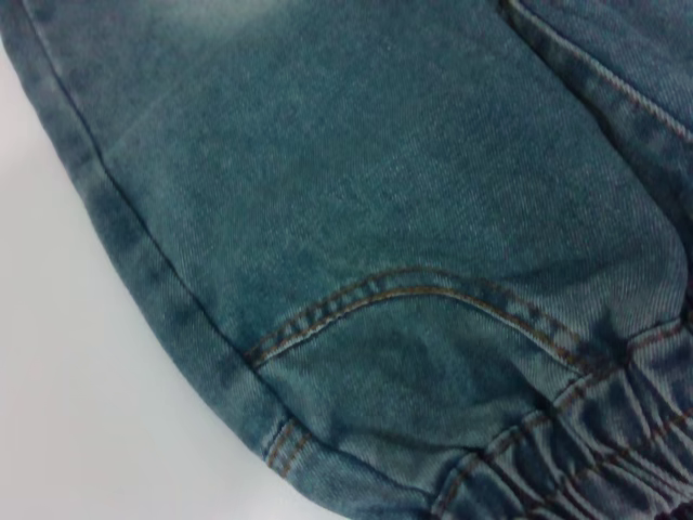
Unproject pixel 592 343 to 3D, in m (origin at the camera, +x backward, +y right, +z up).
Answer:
(-0.206, 0.075, -0.026)

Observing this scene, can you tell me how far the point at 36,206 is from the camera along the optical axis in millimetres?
276

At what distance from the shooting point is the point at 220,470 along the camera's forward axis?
0.22 m

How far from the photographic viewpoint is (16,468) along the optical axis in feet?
0.78

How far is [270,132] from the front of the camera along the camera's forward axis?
0.25 meters

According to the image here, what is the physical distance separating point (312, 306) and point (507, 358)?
0.07 m

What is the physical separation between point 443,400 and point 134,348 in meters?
0.12

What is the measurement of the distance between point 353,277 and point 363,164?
0.04 m

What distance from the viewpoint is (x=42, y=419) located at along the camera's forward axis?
24.3 centimetres

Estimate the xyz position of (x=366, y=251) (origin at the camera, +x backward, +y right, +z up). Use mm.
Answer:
(-230, 4, 3)

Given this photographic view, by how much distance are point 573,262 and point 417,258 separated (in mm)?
51

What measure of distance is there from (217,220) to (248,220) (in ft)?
0.04

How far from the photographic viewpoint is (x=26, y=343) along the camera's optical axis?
0.26 m

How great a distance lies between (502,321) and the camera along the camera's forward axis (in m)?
0.21

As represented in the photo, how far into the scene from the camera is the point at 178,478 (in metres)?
0.23

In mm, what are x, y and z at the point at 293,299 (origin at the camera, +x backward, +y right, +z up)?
(-232, -21, -13)

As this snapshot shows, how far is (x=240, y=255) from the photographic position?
24.0 centimetres

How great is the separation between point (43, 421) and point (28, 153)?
117mm
